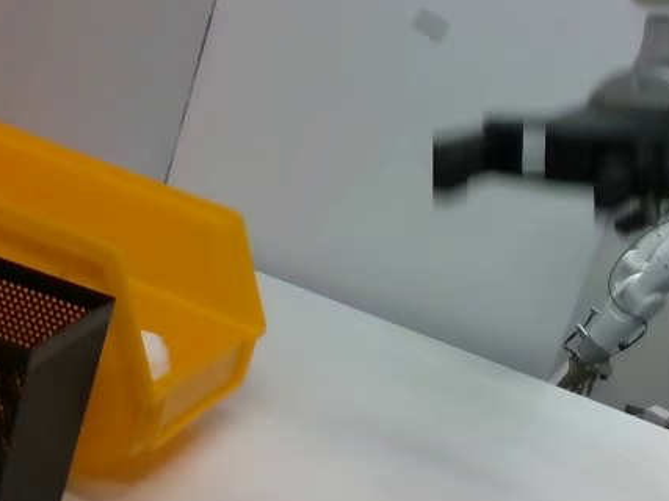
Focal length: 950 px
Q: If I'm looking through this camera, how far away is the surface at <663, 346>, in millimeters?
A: Around 2603 millimeters.
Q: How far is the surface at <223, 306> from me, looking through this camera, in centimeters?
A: Around 56.5 centimeters.
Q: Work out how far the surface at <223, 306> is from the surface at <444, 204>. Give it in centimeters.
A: Around 34.9 centimeters.
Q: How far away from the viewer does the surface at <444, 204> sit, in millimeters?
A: Around 863 millimeters.
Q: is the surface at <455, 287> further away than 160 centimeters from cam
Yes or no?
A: No.
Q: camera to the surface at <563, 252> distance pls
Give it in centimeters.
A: Around 85.6 centimeters.
